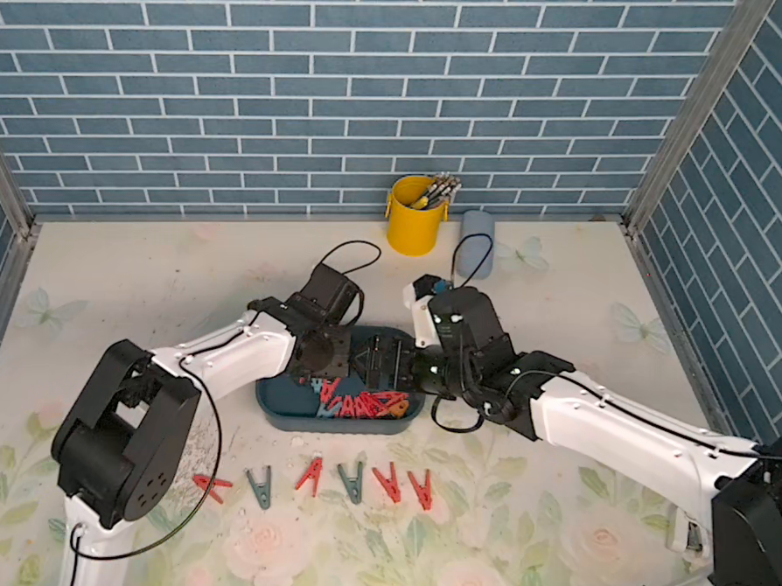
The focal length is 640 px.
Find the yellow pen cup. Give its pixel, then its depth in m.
(414, 228), 1.148 m
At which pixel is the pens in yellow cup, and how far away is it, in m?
(439, 193), 1.054 m
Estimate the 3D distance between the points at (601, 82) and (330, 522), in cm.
80.6
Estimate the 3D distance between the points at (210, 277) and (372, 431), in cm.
40.3
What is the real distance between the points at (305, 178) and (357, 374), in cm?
50.7
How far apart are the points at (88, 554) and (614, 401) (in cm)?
48.6
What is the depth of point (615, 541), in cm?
85.8
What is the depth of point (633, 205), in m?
1.243
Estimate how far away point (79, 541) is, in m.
0.574
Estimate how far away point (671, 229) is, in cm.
117.4
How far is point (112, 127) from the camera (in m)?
1.102
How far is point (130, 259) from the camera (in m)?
1.188
